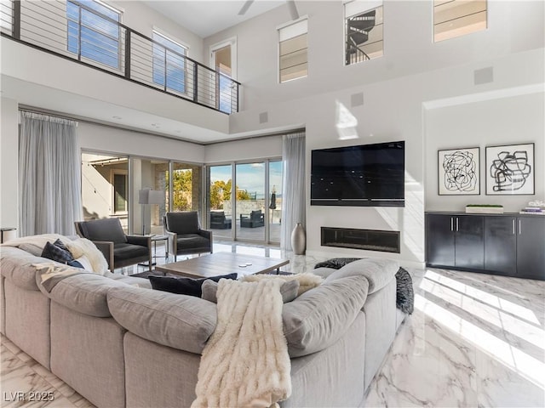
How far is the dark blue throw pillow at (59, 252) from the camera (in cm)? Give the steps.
Edge pixels: (42, 249), (74, 259)
Real span ≈ 27.1 cm
Span in the image = √((74 − 42)² + (259 − 249)²) = 34 px
Focal length ≈ 290 px
Distance = focal length × real span / span in the image = 290 × 27.1 / 34 = 231.1 cm
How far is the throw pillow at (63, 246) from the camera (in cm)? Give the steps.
Edge pixels: (57, 239), (71, 253)
Real span ≈ 18.0 cm
Span in the image = √((71 − 57)² + (253 − 239)²) = 20 px
Distance = focal length × real span / span in the image = 290 × 18.0 / 20 = 261.0 cm
